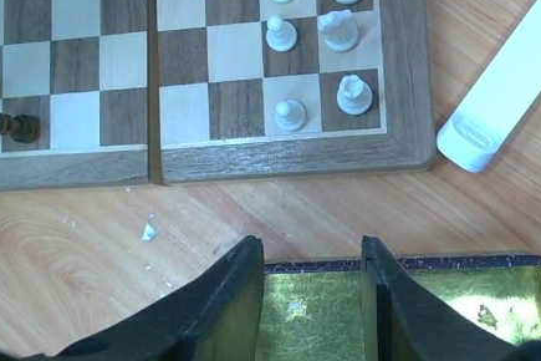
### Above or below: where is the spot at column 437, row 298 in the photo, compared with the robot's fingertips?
below

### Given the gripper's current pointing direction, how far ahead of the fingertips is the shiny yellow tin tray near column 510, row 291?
2.1 inches

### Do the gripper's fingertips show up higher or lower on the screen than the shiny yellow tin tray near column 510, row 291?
higher

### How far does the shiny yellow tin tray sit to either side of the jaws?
right 3.9 inches

